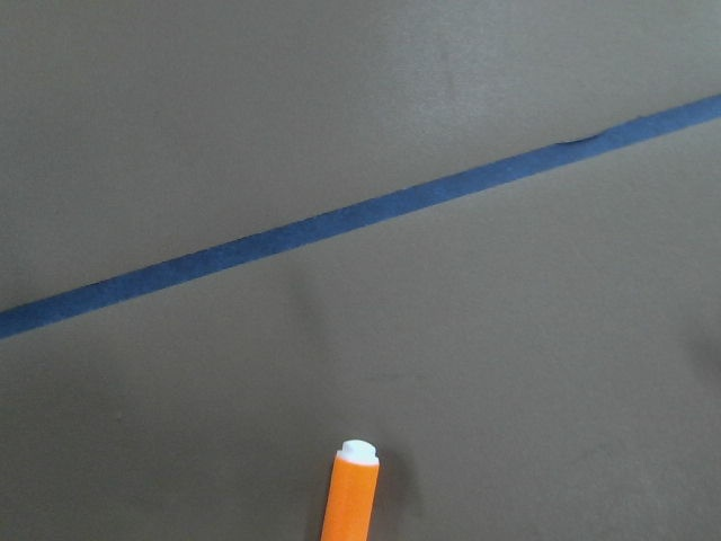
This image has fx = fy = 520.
Question: Check: the spot at (516, 40) nearer than 0.5 m to camera?
Answer: yes

Question: Camera-to-spot at (216, 362) range, in m? Number only.
Answer: 0.199

Question: Estimate the real-world distance between the spot at (348, 504) and the spot at (532, 32). Answer in m. Number only.
Answer: 0.209

Question: the depth at the spot at (348, 504), in m? Number only.
Answer: 0.183

Question: In this picture, how far from the camera is the spot at (106, 449), in m? Number only.
Answer: 0.192

